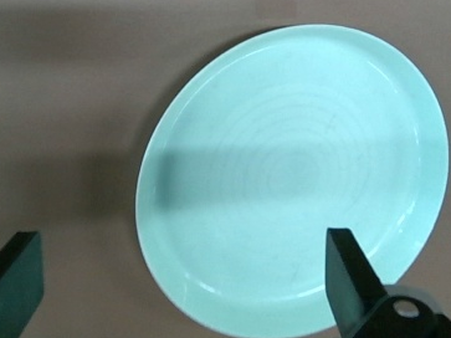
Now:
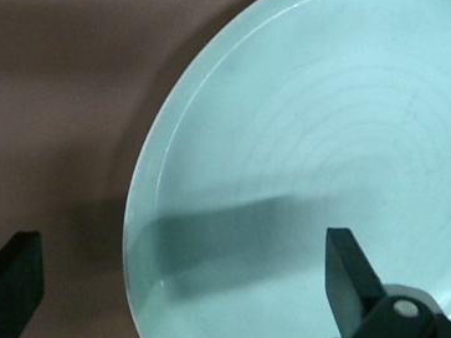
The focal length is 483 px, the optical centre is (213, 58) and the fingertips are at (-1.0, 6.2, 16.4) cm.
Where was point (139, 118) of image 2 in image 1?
[154, 111]
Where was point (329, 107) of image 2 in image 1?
[276, 117]
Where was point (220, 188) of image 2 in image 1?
[200, 161]
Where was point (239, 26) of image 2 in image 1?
[222, 60]
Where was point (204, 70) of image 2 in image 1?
[197, 85]
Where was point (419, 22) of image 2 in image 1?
[341, 69]
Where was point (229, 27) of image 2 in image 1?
[216, 60]
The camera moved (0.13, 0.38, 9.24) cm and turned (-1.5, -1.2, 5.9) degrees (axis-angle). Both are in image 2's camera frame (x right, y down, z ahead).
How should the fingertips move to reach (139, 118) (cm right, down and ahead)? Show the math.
In image 1: (154, 111)
Lens distortion: small
Corrected for the turn = (154, 111) rotated by (1.5, 1.2, -5.9) degrees = (169, 103)
Disparity in x = 169 - 139 = 30 px
Pixels from centre = 169 - 213 = -44 px
Depth = (focal length * move right - pixels from centre * move ahead) / disparity = (483 * 0.13 - (-44) * 9.24) / 30 = (62.79 - (-406.56)) / 30 = 469.35 / 30 = 15.6 cm
Right of the camera = (x - centre x) * depth / focal length = (139 - 213) * 15.6 / 483 = -2.4 cm
Down from the camera = (y - centre y) * depth / focal length = (118 - 58) * 15.6 / 483 = 1.9 cm
From the fingertips = (right, down, depth) - fingertips = (-2.4, 1.9, 15.6) - (-1.0, 6.2, 16.4) = (-1.4, -4.3, -0.8) cm
Is that point where the fingertips would close? no
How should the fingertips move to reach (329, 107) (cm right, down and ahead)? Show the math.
In image 1: (276, 117)
Lens distortion: small
Corrected for the turn = (276, 117) rotated by (1.5, 1.2, -5.9) degrees = (291, 97)
Disparity in x = 291 - 329 = -38 px
Pixels from centre = 291 - 213 = 78 px
Depth = (focal length * move right - pixels from centre * move ahead) / disparity = (483 * 0.13 - 78 * 9.24) / (-38) = (62.79 - 720.72) / (-38) = -657.93 / (-38) = 17.3 cm
Right of the camera = (x - centre x) * depth / focal length = (329 - 213) * 17.3 / 483 = 4.2 cm
Down from the camera = (y - centre y) * depth / focal length = (107 - 58) * 17.3 / 483 = 1.8 cm
From the fingertips = (right, down, depth) - fingertips = (4.2, 1.8, 17.3) - (-1.0, 6.2, 16.4) = (5.2, -4.4, 0.9) cm
Is that point where the fingertips would close? no
